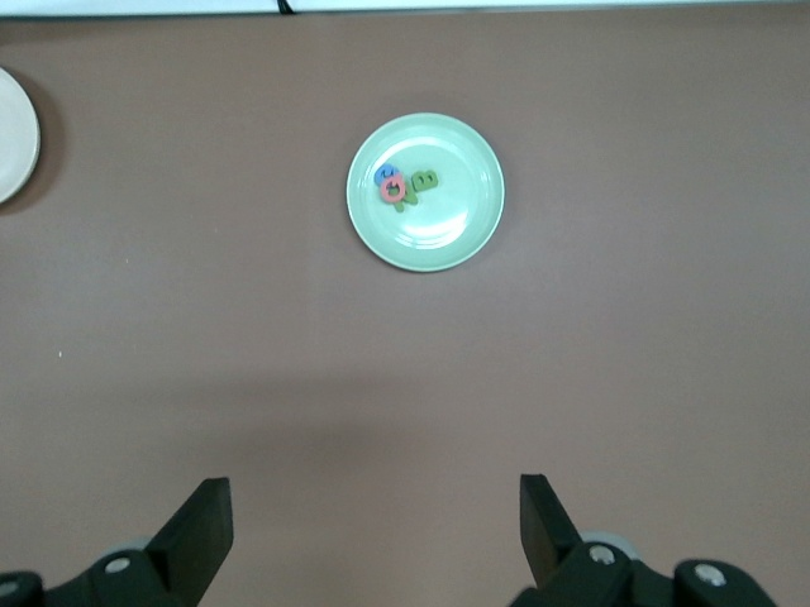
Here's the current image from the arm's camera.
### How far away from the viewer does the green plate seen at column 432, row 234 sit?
It's roughly 63 centimeters from the lens.

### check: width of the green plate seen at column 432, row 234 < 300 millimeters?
Yep.

